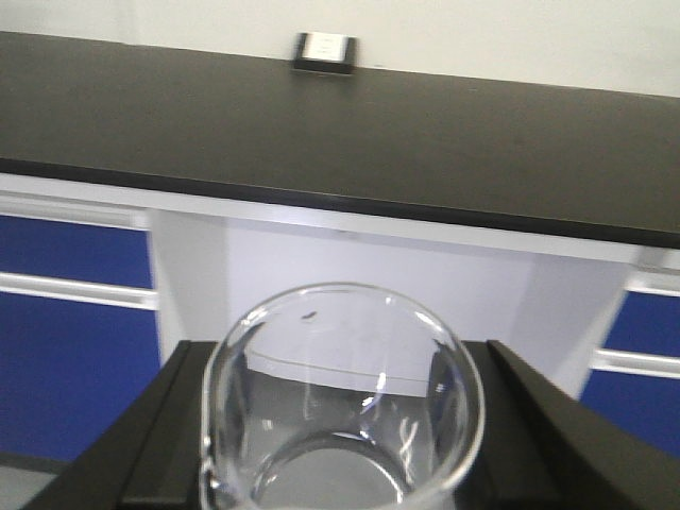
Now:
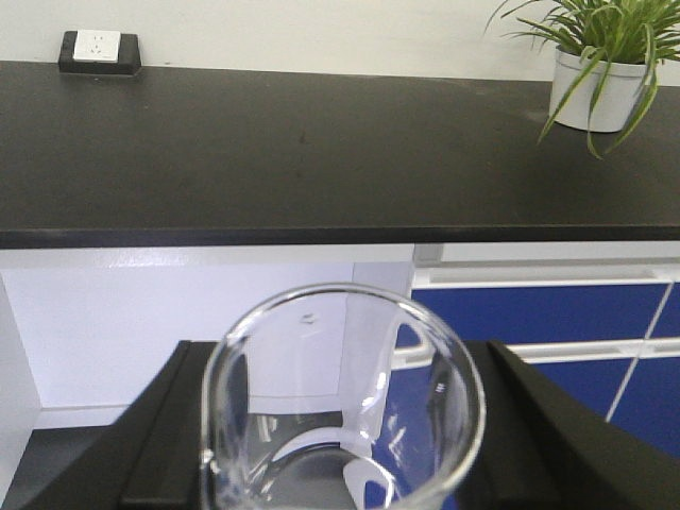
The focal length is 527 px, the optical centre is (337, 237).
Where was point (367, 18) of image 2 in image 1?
[576, 32]
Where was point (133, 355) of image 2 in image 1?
hidden
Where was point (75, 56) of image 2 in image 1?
[307, 55]
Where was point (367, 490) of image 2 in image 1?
out of view
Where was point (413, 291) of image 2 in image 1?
[630, 293]
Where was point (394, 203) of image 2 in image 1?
[624, 206]
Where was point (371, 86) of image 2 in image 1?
[573, 97]
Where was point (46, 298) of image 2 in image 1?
[258, 259]
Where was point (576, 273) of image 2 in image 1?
out of view
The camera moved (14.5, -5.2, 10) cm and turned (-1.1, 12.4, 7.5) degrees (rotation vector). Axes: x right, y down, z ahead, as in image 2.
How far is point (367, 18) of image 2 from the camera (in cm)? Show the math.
In image 1: (576, 32)
Lens distortion: small
Corrected for the turn = (576, 32) rotated by (1.1, -12.4, -7.5) degrees = (424, 13)
Parallax in x = 424 - 367 = 57 px
Pixels from centre = 424 - 337 = 87 px
Depth = (focal length · move right - pixels from centre · move ahead) / parallax = (527 · 14.5 - 87 · 10) / 57 = (7641.5 - 870) / 57 = 6771.5 / 57 = 118.8 cm
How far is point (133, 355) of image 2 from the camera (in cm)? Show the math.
In image 1: hidden, so can't triangulate
Depth ≈ 117.6 cm
